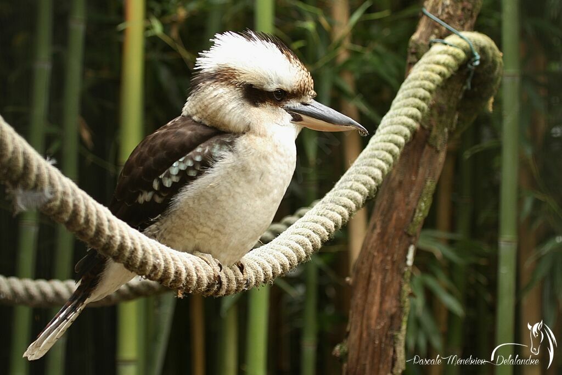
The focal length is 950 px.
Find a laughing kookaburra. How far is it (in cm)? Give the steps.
Location: (212, 163)
Edges: (40, 357), (299, 62)
Size in the image = sqrt((299 - 40)^2 + (357 - 62)^2) = 393 px
Physical size ≈ 32.5 cm
Distance = focal length * physical size / size in the image = 950 * 32.5 / 393 = 78.6 cm
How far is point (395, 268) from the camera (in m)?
0.99
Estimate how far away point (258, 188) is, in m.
0.77
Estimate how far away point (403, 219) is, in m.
0.98
